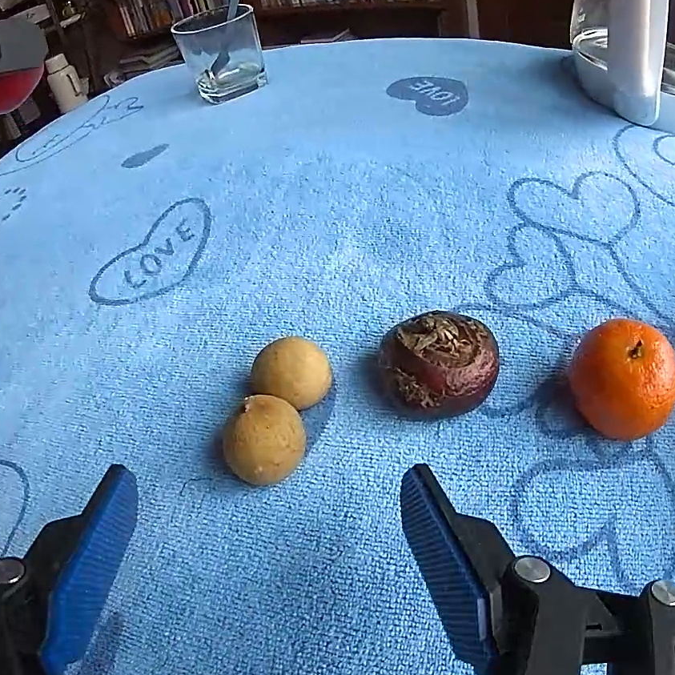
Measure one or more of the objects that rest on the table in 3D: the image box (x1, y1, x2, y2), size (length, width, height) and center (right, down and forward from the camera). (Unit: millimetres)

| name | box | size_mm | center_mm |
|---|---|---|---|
| brown round longan | [222, 395, 306, 485] | [25, 22, 20] | [-21, 34, 149] |
| dark red onion | [377, 311, 500, 418] | [39, 30, 21] | [34, 12, 159] |

